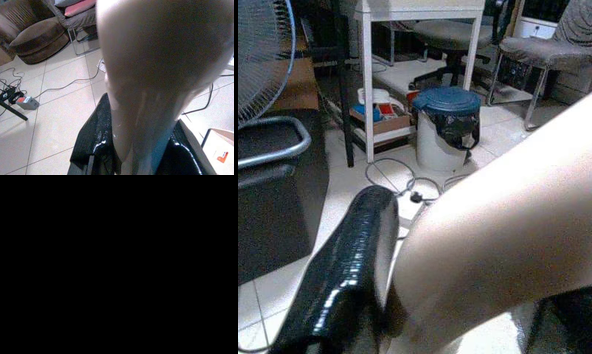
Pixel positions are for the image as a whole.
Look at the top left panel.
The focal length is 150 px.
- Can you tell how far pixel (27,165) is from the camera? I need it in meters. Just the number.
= 0.964
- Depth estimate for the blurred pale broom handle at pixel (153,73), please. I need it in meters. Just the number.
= 0.057
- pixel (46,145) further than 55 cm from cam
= Yes.
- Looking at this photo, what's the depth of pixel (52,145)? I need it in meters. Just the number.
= 1.001
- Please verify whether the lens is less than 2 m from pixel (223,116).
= Yes.
